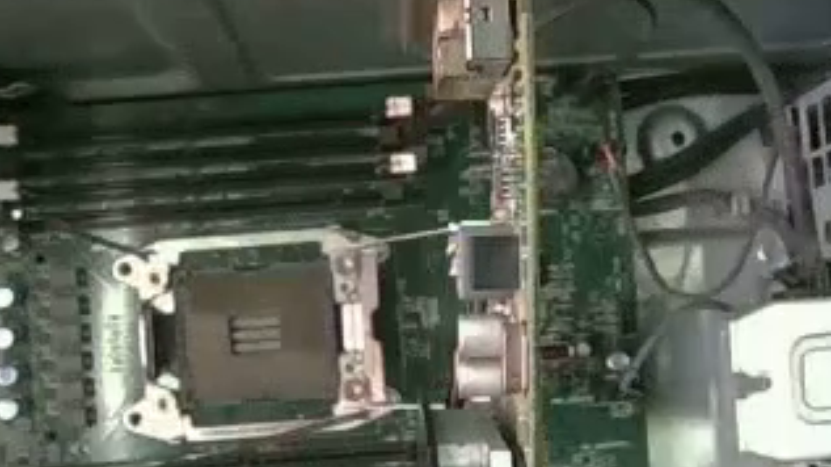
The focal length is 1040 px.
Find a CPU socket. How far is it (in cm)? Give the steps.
Pixel: (260, 345)
Opposite edges: (145, 342), (370, 326)
Size in pixels = √((370 - 145)² + (342 - 326)²) = 226 px
Real size ≈ 8.4 cm
Depth = focal length · real size / size in pixels = 1040 · 8.4 / 226 = 38.7 cm
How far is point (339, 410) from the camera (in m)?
0.383
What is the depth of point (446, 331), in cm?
38.7
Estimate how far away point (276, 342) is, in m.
0.384
